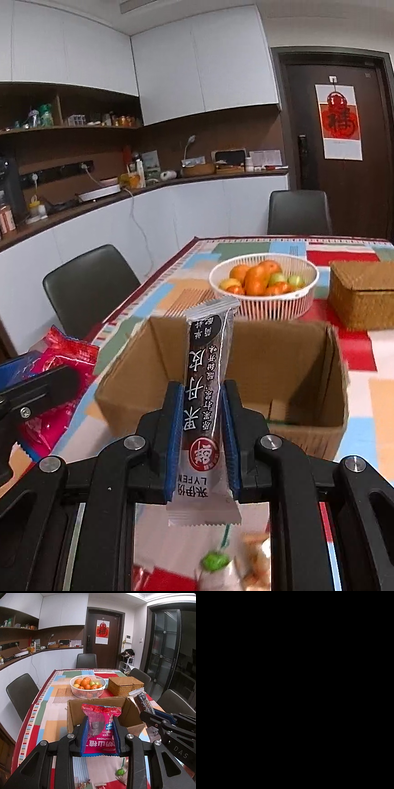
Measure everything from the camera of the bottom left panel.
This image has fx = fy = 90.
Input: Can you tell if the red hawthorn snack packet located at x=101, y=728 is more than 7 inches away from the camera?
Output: No.
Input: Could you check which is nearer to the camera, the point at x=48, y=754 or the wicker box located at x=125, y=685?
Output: The point at x=48, y=754.
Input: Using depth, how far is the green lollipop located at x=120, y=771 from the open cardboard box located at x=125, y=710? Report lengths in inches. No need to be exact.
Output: 10 inches.
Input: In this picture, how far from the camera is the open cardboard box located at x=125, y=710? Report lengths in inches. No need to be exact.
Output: 15 inches.
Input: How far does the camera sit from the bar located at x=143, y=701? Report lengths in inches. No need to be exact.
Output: 6 inches.
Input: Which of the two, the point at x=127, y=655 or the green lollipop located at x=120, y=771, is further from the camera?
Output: The point at x=127, y=655.
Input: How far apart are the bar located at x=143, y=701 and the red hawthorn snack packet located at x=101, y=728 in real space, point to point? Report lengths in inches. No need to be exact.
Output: 4 inches.
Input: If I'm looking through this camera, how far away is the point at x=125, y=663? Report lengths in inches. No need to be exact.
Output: 85 inches.
